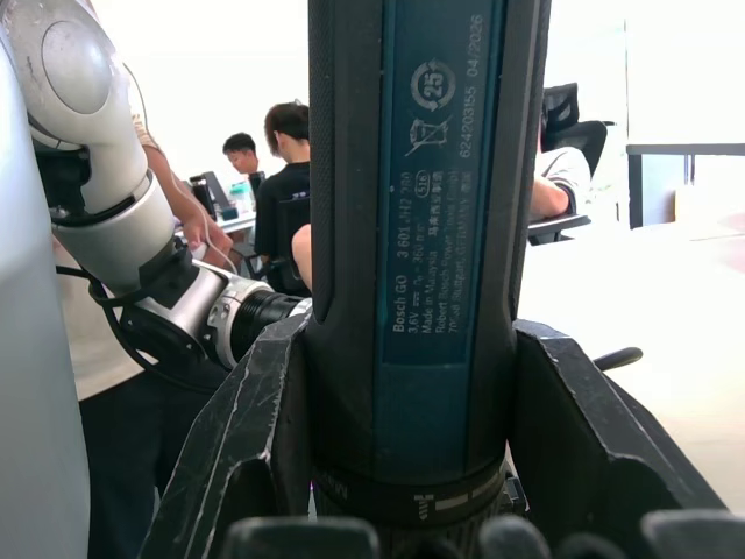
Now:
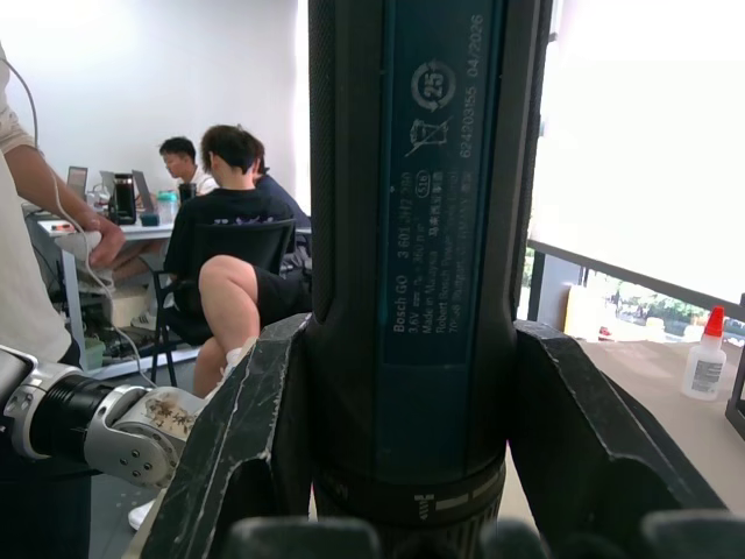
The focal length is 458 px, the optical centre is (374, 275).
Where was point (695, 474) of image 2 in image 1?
on the gripper
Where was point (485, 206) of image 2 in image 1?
on the gripper
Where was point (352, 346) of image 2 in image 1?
on the gripper
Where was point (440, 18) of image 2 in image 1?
on the gripper
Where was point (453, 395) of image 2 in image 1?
on the gripper
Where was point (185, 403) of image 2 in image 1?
hidden
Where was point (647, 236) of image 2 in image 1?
out of view
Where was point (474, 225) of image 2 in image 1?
on the gripper
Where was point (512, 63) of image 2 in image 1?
on the gripper
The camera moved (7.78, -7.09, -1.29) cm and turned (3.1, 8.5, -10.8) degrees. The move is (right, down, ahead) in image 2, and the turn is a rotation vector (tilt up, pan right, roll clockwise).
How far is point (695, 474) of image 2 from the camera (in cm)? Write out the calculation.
Match in image 1: it moves with the camera, so can't triangulate
Depth by eye: about 5.5 cm
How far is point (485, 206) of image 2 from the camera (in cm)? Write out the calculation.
Match in image 1: it moves with the camera, so can't triangulate
Depth by eye: about 6.3 cm
